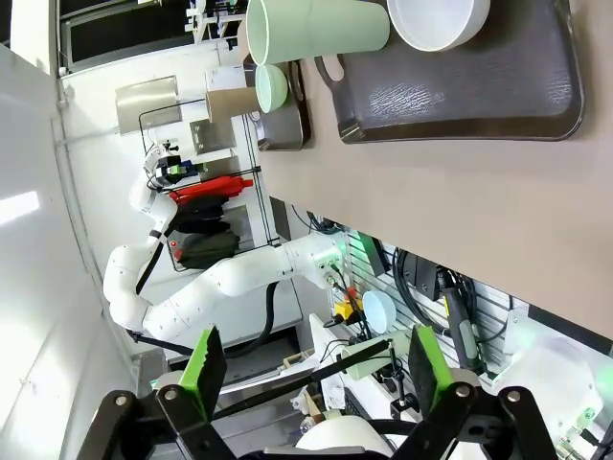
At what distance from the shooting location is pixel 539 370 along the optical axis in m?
0.377

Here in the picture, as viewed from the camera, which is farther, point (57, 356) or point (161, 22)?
point (161, 22)

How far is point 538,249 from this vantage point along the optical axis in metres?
0.276

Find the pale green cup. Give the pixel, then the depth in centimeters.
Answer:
(316,29), 34.6 centimeters

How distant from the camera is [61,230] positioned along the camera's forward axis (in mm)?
3001

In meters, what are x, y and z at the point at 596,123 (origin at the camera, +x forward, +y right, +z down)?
(0.188, 0.213, -0.085)

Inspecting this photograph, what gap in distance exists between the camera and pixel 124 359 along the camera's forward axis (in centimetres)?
386.7

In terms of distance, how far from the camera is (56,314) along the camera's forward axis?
243.0 cm

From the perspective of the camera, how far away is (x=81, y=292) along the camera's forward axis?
10.431 ft

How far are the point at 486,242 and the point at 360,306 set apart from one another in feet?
2.252

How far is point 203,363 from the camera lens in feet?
0.407

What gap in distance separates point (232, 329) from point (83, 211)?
2480 millimetres

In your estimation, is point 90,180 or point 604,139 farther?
point 90,180

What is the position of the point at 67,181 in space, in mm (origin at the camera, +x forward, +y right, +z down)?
(3269, -2796, -637)

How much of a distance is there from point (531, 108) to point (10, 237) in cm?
300.0

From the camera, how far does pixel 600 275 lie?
21.6 centimetres

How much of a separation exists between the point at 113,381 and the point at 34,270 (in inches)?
66.13

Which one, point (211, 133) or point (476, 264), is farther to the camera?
point (211, 133)
